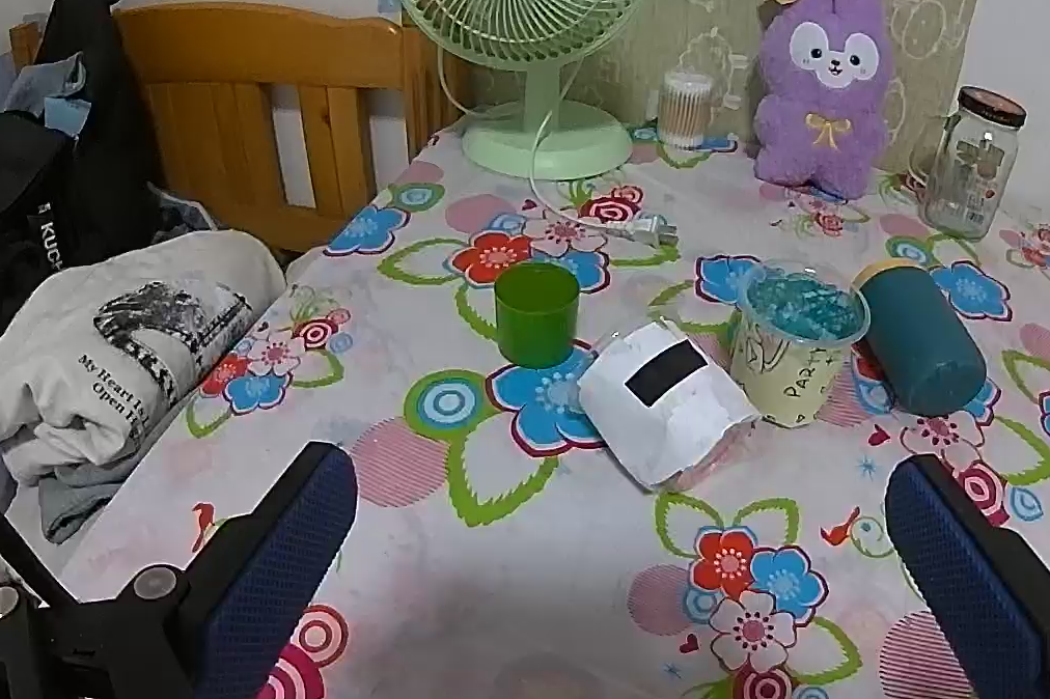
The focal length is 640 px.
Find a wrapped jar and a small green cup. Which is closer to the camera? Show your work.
Wrapped jar: at (671, 403), depth ≈ 29.7 cm
Small green cup: at (536, 313), depth ≈ 36.6 cm
Depths: 29.7 < 36.6
Answer: wrapped jar
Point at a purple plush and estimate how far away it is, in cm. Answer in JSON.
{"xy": [823, 83], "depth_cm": 58.0}
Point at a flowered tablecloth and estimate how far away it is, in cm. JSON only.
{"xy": [568, 631], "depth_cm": 25.1}
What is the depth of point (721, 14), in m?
0.652
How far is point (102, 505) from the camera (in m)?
0.380
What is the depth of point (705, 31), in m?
0.666
